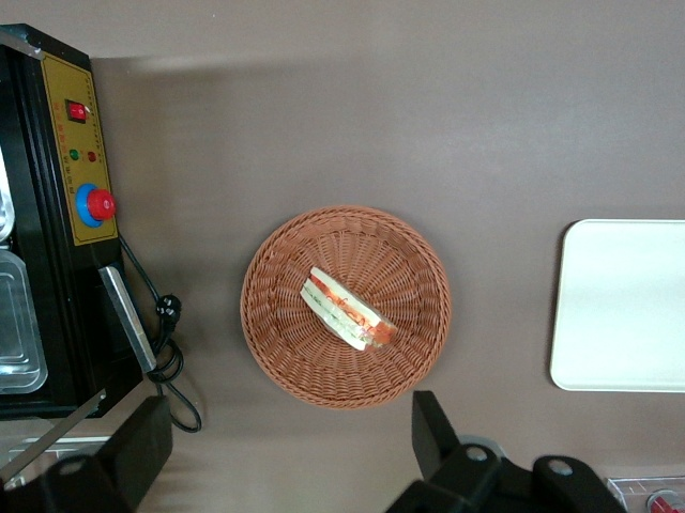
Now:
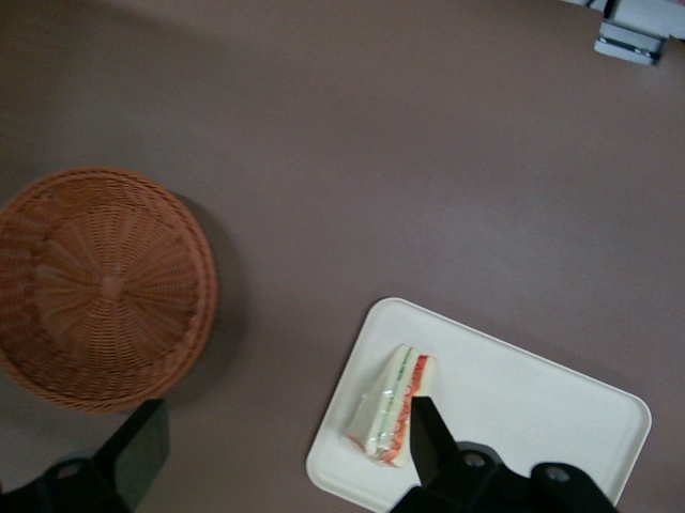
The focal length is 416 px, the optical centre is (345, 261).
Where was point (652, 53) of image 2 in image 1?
out of view
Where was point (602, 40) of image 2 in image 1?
out of view
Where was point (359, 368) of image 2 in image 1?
[569, 288]
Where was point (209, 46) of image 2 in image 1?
[340, 67]
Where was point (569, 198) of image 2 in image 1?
out of view
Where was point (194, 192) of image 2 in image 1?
[378, 201]
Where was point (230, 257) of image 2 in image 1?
[429, 241]
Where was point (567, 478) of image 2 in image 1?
on the gripper
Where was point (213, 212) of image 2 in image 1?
[401, 210]
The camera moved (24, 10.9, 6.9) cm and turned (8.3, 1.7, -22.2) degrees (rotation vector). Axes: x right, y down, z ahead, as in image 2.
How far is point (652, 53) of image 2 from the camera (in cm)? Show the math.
Match in image 1: out of view, so can't triangulate
Depth ≈ 51.5 cm
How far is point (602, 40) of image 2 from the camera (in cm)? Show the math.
Match in image 1: out of view, so can't triangulate
Depth ≈ 51.8 cm
